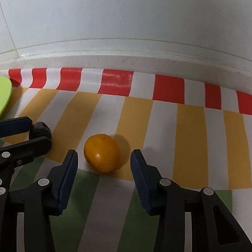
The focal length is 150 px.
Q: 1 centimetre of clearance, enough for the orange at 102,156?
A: no
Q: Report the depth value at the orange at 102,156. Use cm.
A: ~12.0 centimetres
